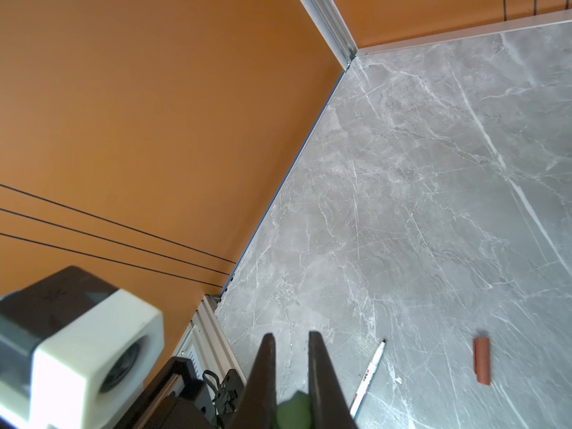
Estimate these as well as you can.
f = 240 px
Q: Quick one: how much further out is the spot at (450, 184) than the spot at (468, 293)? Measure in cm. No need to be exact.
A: 6 cm.
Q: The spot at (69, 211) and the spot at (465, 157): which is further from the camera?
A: The spot at (69, 211).
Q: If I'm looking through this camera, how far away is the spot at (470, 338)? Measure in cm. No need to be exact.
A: 27 cm.
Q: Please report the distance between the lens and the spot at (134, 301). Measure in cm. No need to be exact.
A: 10 cm.
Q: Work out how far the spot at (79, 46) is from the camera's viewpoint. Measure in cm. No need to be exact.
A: 38 cm.
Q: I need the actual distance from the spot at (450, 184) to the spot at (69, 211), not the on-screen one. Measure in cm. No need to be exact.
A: 64 cm.
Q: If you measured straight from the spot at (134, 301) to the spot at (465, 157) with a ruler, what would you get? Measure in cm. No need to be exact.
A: 41 cm.
